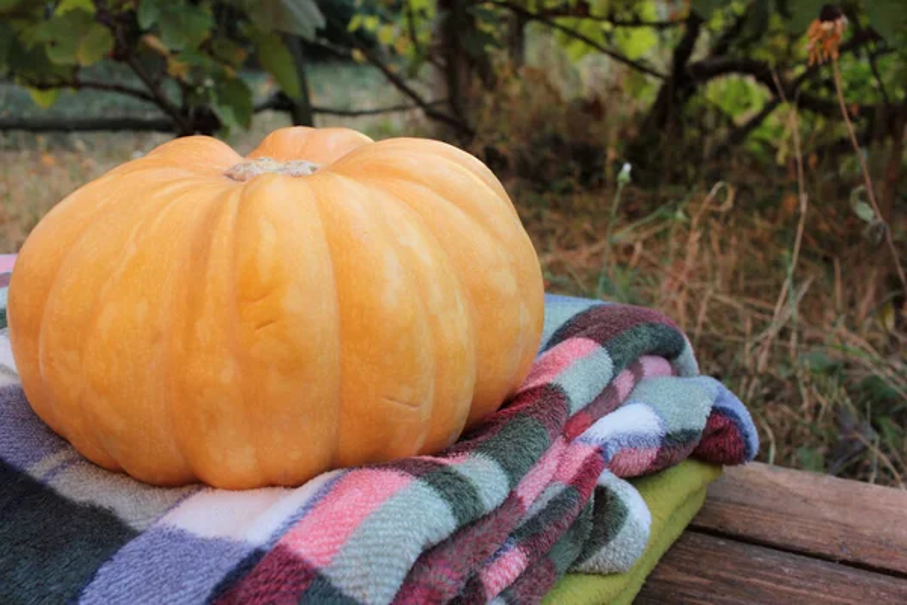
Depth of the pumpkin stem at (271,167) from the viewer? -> Looks like 0.897 metres.
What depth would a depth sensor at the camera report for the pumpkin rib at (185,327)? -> I'd estimate 0.808 metres.
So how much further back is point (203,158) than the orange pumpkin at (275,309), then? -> About 0.164 metres further away.
